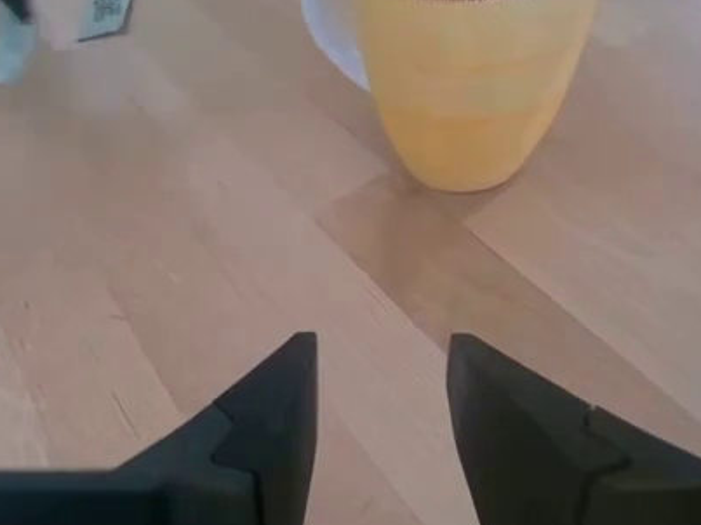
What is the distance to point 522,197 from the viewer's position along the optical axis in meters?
0.255

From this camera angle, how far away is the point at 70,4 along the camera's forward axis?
16.01 inches

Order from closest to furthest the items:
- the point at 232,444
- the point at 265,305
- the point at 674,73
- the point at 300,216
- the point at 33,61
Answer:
the point at 232,444, the point at 265,305, the point at 300,216, the point at 674,73, the point at 33,61

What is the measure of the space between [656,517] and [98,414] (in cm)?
21.1

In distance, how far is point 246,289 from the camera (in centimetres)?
24.2

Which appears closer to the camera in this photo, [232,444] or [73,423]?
[232,444]

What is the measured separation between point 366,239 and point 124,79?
0.201 m

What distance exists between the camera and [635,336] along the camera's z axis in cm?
21.0

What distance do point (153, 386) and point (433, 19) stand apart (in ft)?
0.546

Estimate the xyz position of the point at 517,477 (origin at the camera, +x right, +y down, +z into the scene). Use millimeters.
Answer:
(22, 29, 75)

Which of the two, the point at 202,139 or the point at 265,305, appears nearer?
the point at 265,305

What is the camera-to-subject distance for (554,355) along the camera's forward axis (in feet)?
0.686

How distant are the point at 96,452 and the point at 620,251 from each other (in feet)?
0.718

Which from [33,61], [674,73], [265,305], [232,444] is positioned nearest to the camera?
[232,444]

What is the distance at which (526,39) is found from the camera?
0.183 meters

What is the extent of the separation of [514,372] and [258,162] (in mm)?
222

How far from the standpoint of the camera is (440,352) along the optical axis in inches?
8.46

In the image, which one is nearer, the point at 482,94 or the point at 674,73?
the point at 482,94

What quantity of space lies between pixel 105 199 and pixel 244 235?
0.082 metres

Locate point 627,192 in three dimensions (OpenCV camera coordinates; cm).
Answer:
(11.9, -3.0, 25.0)

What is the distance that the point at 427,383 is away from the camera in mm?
208

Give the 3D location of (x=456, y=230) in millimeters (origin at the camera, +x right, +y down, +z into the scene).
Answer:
(46, -14, 248)

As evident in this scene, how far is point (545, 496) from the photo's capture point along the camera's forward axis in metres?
0.068
